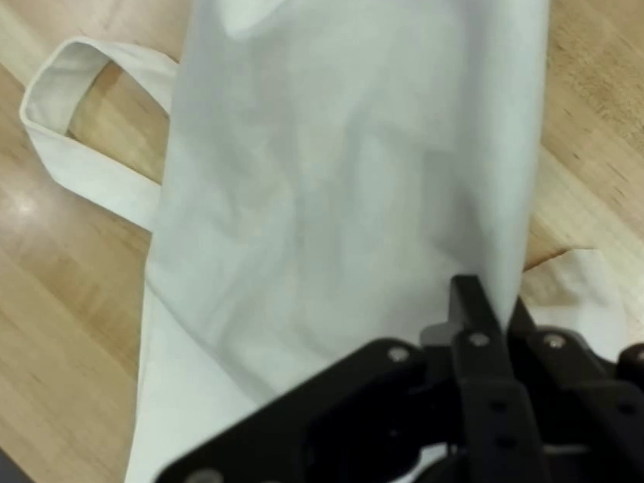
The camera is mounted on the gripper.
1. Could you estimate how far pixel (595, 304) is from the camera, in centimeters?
25.0 centimetres
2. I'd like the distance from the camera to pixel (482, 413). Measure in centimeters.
9.0 centimetres
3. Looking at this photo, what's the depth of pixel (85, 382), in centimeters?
33.4 centimetres
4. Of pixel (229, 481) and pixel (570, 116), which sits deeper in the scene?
pixel (570, 116)
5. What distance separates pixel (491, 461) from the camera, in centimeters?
7.9 centimetres
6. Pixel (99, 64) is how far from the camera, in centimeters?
30.9 centimetres
